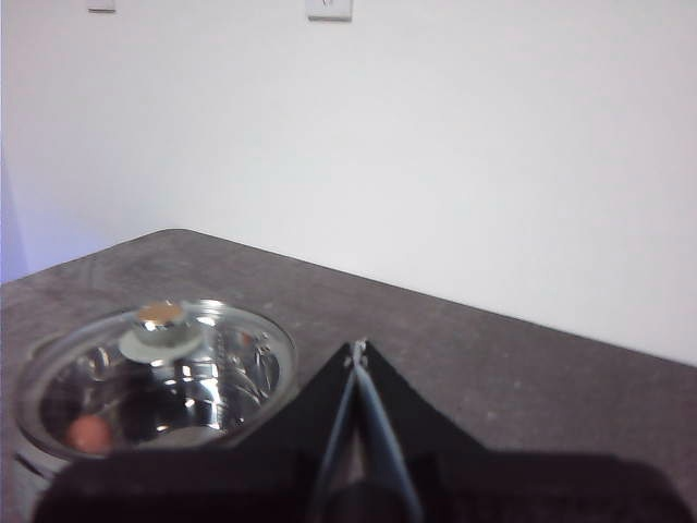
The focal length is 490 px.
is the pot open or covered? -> Open, no lid on
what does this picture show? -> A wrist-camera view of a dark gripper over a dark grey table, with a shiny metal pot holding a few items on the left and a plain white wall behind.
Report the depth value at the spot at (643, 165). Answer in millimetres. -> 691 mm from the camera.
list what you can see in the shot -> A shiny metal pot with a reddish round object and a pale item with a brown-orange top, a dark tabletop, a white wall with fittings on it, and the dark gripper.
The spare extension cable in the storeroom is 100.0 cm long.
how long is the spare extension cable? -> The spare extension cable is 100.0 cm long.
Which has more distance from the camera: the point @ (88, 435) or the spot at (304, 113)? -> The spot at (304, 113) is deeper.
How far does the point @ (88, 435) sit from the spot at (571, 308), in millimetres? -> Estimated: 703 mm.
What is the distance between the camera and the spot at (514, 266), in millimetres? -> Depth: 831 mm.
